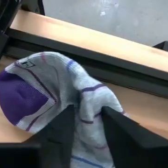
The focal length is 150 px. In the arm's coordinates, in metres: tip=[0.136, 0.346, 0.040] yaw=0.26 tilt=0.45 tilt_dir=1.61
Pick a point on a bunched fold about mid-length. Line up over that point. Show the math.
Bunched fold about mid-length: pixel (88, 125)
Where the gripper would land: (88, 111)
Gap right in the image ≈ -0.001 m
Gap up in the image ≈ -0.009 m
Image right, in the arm's axes = (cos(yaw), sin(yaw)) = (cos(0.26), sin(0.26)) = (0.966, 0.257)
Image up, in the arm's axes = (-sin(yaw), cos(yaw)) = (-0.257, 0.966)
Move = gap right × image right + gap up × image up = -0.001 × (0.966, 0.257) + (-0.009) × (-0.257, 0.966) = (0.001, -0.009) m
Goal = tip + move = (0.136, 0.346) + (0.001, -0.009) = (0.137, 0.337) m
Distance to move = √(0.001² + (-0.009)²) = 0.009 m
Lined up before the move (within 0.02 m)? 0.009 < 0.02, so yes
